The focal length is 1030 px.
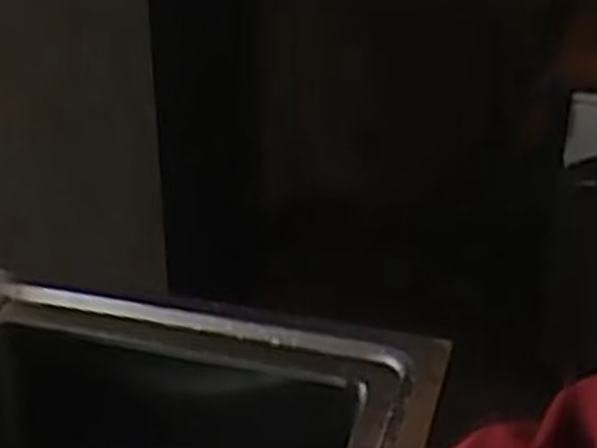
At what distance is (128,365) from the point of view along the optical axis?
1.16 metres

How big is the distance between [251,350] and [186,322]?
3.24 inches

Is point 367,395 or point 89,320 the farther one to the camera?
point 89,320

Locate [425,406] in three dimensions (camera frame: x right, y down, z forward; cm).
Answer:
(11.6, 16.7, 95.9)

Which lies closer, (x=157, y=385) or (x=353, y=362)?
(x=353, y=362)

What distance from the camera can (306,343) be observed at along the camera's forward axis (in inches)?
41.80

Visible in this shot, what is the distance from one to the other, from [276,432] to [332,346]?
0.24m

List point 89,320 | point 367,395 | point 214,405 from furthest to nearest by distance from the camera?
point 214,405
point 89,320
point 367,395

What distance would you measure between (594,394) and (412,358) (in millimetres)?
641

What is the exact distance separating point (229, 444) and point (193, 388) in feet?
0.36

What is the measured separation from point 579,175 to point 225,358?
3.348 feet

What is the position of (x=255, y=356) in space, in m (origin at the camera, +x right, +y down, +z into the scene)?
(-0.044, 0.137, 1.069)

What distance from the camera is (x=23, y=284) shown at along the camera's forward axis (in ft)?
3.79

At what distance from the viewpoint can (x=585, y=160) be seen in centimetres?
185.0

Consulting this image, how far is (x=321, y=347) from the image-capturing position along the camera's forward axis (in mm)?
1058

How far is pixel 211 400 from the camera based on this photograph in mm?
1217

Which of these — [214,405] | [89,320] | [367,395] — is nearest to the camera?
[367,395]

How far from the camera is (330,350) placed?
1.06m

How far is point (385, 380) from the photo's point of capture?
1026 millimetres

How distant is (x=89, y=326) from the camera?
110.8 centimetres

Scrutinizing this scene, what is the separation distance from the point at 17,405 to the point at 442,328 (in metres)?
1.29

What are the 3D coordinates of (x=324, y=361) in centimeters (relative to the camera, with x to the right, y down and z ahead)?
(2.6, 13.9, 105.2)
